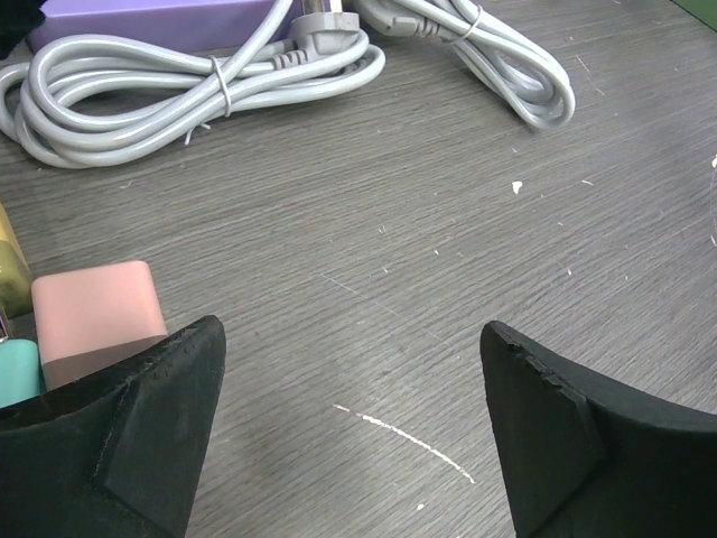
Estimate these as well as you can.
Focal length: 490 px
Q: Depth to the point at (653,267), please. I need it in mm. Roughly is fine.
A: Roughly 332 mm.
Q: Where along the depth axis is the point at (570,156), counting from the camera? I need it in mm. Roughly is fine.
A: It's about 339 mm away.
Q: The point at (422,37) — depth? I need it in mm. Roughly is fine.
A: 323 mm from the camera.
Q: Where along the depth axis is the point at (660,340), counting from the camera? I need it in mm. Roughly is fine.
A: Maybe 310 mm.
Q: Please determine how far apart the point at (653,267) and the point at (660,340) are. I need it in mm. Roughly is fine.
A: Roughly 53 mm in a straight line.
